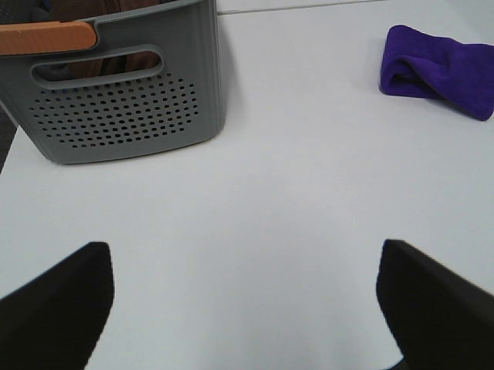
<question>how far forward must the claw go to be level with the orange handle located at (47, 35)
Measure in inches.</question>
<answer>9.3</answer>
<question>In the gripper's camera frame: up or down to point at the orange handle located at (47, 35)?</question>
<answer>up</answer>
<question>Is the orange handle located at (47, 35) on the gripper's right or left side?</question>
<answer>left</answer>
